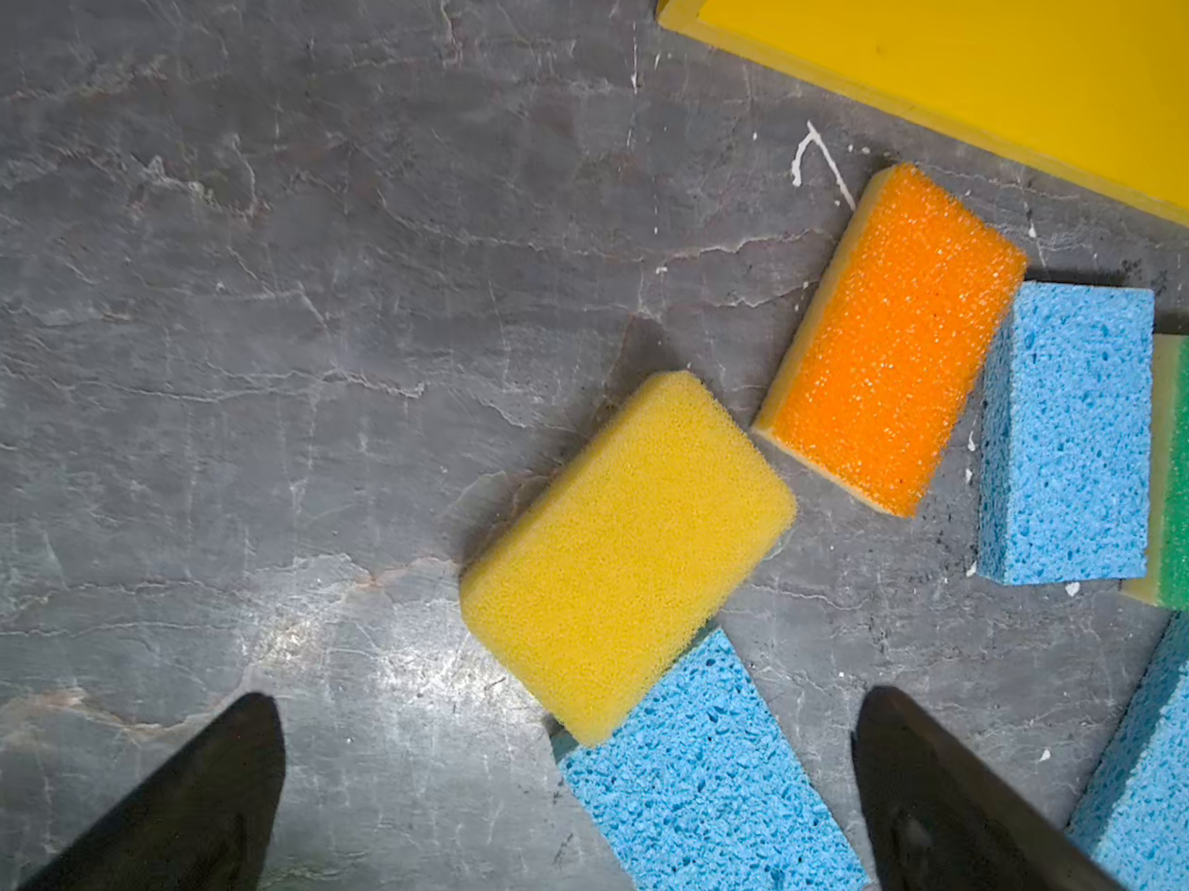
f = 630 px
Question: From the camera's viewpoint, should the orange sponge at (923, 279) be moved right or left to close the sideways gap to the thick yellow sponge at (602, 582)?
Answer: left

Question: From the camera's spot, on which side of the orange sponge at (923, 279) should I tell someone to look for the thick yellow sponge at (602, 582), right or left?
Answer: left

